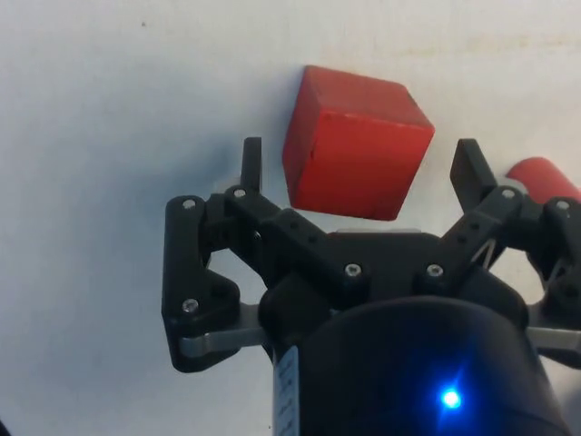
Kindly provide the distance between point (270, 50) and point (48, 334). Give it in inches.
8.6
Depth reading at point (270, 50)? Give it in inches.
10.0
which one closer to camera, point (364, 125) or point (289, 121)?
point (364, 125)
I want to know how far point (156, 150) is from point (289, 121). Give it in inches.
2.7
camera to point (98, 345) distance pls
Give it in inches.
13.7
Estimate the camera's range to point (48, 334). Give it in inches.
13.4
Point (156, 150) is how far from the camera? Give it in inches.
10.8
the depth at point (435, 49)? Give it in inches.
10.3
